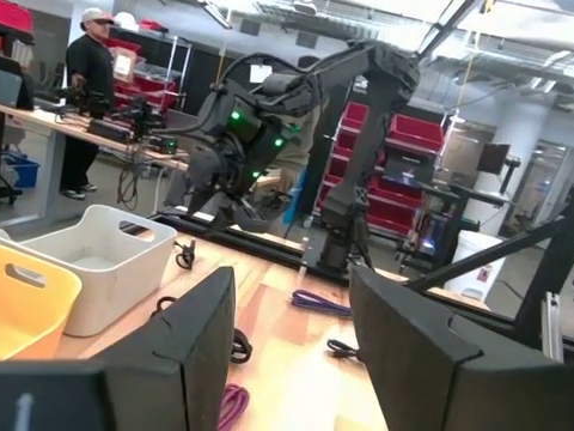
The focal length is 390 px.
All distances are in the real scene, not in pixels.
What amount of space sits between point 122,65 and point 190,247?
12.521 feet

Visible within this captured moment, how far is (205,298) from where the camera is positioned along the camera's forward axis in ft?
0.268

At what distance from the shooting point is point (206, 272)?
2.076ft

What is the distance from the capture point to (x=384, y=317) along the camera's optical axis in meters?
0.085

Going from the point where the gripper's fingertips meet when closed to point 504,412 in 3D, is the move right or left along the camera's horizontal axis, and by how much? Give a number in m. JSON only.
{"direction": "right", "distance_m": 0.026}

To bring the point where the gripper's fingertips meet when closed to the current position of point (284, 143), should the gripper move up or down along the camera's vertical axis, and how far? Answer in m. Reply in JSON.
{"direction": "up", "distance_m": 0.125}

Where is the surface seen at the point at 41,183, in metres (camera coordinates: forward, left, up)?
(2.649, 1.767, 0.228)

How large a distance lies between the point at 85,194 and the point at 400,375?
3.579 m

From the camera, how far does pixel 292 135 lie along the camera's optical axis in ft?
1.888

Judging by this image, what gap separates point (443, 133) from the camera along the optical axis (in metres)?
4.493

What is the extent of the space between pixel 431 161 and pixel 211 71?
2841 millimetres

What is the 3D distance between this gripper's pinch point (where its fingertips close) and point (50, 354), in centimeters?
30.8

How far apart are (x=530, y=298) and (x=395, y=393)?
0.771 m

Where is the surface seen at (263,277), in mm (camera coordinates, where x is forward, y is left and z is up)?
(687, 43, -109)

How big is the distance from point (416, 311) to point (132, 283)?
0.412 meters

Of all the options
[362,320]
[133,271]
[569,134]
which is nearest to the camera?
[362,320]

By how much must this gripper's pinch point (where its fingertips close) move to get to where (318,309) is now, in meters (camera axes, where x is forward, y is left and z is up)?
(0.509, -0.047, -0.129)

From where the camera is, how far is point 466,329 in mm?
71

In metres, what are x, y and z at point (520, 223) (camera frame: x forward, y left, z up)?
(4.596, -2.670, -0.090)

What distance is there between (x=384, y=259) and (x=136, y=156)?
2690 millimetres

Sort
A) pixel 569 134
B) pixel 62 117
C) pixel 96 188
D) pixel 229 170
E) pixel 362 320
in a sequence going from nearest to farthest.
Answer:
pixel 362 320 → pixel 229 170 → pixel 62 117 → pixel 96 188 → pixel 569 134

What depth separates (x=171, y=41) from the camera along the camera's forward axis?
15.523 feet

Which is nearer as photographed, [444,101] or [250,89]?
[250,89]

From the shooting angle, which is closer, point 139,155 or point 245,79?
point 245,79

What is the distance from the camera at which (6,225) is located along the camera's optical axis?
2.406 m

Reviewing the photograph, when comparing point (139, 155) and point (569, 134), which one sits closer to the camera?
point (139, 155)

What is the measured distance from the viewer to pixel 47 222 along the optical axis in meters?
2.643
